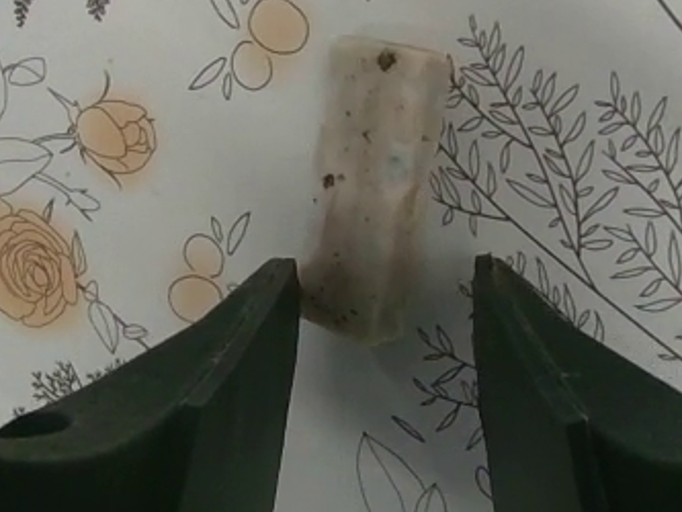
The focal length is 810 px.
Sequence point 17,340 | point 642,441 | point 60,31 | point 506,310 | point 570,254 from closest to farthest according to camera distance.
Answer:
point 642,441 < point 506,310 < point 570,254 < point 60,31 < point 17,340

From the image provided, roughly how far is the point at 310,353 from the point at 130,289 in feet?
0.141

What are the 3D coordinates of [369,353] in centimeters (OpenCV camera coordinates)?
(0.6, 1.9, 16.6)

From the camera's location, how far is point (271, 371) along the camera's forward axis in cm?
12.0

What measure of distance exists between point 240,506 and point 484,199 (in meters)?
0.077

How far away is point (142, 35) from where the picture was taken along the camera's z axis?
166 millimetres

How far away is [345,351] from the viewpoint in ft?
0.551

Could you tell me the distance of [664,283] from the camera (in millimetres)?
145

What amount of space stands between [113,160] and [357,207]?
0.061 m

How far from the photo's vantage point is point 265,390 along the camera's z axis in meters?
0.114

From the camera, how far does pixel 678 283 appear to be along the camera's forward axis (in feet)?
0.472

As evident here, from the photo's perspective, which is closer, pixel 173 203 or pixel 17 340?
pixel 173 203

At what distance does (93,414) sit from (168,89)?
0.099 m

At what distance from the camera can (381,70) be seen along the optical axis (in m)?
0.140

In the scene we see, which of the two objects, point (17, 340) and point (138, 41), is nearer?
point (138, 41)

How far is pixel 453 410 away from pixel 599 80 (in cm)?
7.0

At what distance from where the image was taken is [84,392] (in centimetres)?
9.0

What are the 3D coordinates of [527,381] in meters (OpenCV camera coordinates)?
(0.021, 0.014, 0.089)

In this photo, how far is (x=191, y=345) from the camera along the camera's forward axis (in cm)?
10.3

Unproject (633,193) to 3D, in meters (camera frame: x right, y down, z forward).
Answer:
(0.053, -0.011, 0.142)

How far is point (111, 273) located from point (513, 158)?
9.1cm

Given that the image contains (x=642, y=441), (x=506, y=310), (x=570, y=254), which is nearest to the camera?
(x=642, y=441)

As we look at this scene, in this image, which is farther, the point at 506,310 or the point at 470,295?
the point at 470,295
